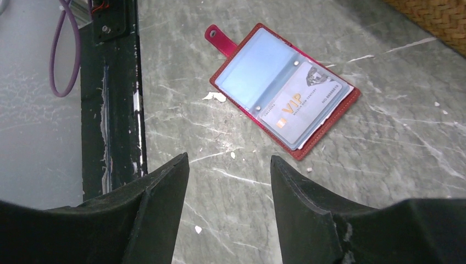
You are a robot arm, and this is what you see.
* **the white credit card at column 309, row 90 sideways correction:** right 89 mm
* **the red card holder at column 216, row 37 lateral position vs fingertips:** left 23 mm
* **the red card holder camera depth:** 312 mm
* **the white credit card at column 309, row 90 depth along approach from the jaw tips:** 131 mm
